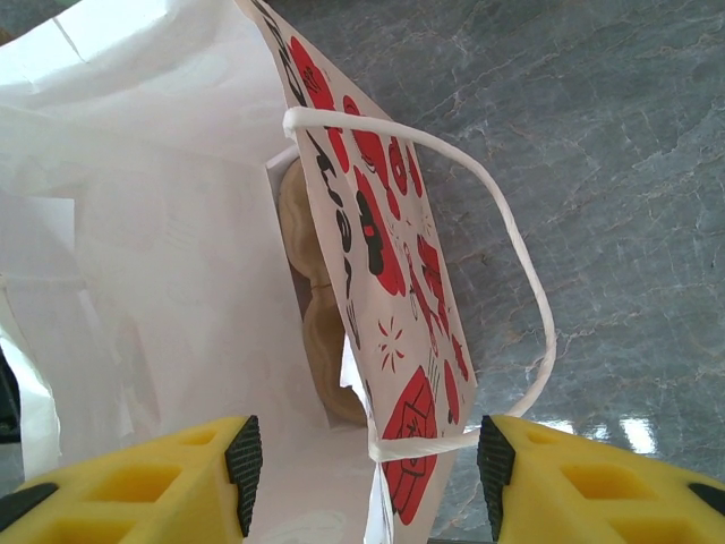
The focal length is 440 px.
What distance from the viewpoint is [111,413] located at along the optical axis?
18.4cm

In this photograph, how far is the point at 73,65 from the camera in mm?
150

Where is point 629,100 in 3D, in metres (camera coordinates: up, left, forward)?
(0.119, -0.186, 0.312)

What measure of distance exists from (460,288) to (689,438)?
0.191 metres

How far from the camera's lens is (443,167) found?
35.5cm

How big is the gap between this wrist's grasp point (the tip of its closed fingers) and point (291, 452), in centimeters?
22.2

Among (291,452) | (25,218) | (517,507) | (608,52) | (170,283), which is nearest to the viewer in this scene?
(517,507)

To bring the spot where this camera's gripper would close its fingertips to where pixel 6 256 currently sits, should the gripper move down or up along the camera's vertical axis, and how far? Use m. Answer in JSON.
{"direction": "up", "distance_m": 0.039}

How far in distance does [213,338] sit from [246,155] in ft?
0.434

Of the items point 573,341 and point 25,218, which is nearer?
point 25,218

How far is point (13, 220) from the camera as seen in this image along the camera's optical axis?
0.550 feet

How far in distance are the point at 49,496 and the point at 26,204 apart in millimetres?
155

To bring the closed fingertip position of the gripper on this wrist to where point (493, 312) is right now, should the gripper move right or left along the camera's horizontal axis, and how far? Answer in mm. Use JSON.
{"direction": "right", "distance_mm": 99}

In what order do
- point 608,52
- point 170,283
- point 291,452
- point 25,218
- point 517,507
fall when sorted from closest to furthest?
point 517,507, point 25,218, point 170,283, point 291,452, point 608,52

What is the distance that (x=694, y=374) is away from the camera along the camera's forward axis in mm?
309

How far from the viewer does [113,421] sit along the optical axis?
0.605 feet

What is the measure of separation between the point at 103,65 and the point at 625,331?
34.8cm

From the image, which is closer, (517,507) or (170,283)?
(517,507)

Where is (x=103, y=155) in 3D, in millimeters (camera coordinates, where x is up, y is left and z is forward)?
(53, 124, 207)

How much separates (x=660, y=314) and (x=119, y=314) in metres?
0.343

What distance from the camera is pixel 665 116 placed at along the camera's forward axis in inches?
12.04

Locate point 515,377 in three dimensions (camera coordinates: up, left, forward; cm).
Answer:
(-8.6, -11.7, 34.6)

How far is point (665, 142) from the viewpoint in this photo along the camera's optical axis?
1.006 ft

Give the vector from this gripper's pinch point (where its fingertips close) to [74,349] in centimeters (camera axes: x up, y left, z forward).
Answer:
(0.2, 11.9, 8.4)

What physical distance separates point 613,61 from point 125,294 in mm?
348

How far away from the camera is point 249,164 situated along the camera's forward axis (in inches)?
12.96

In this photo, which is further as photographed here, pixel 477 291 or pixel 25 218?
pixel 477 291
